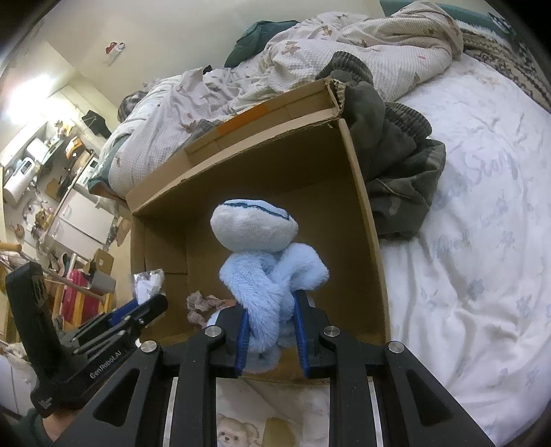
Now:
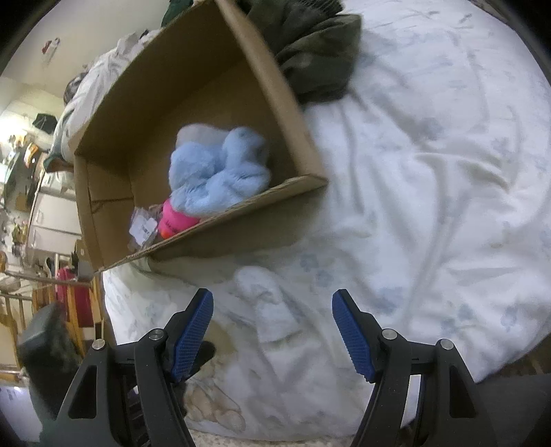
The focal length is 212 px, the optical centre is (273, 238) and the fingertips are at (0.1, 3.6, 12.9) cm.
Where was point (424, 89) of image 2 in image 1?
[480, 246]
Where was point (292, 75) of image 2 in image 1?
[378, 218]
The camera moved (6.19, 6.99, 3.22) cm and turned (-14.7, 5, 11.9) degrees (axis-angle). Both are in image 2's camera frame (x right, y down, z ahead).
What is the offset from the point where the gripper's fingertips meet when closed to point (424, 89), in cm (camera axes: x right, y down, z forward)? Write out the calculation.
Match in image 1: (480, 246)
Lens distortion: too large to triangulate
Depth ≈ 13.0 cm
Right of the camera ≈ 15.0 cm
Down from the camera ≈ -14.9 cm
From the fingertips = (right, down, depth) - fingertips = (15.0, -14.9, 13.0) - (0.1, 3.6, 12.9) = (14.9, -18.5, 0.1) cm
Would the fingertips close on that exact spot? no
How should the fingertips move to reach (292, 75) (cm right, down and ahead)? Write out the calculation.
Match in image 1: (378, 218)
Lens distortion: too large to triangulate
Depth ≈ 16.5 cm
Right of the camera ≈ 1.9 cm
Down from the camera ≈ -16.3 cm
From the fingertips = (right, down, depth) - fingertips = (1.9, -16.3, 16.5) - (0.1, 3.6, 12.9) = (1.8, -19.9, 3.6) cm
Would the fingertips close on that exact spot? no
